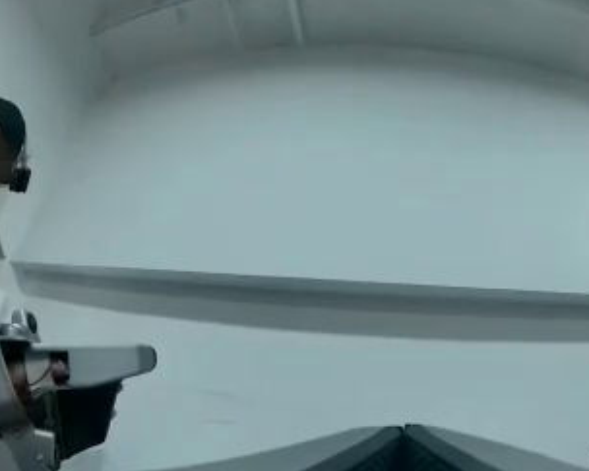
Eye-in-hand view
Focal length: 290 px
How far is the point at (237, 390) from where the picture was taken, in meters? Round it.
1.02 m
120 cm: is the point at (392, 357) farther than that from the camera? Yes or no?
no
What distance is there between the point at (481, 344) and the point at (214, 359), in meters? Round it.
1.01 m
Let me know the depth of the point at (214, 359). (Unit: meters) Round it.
1.11 m
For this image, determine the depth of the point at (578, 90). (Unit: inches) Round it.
47 in
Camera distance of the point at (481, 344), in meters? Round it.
0.84 m
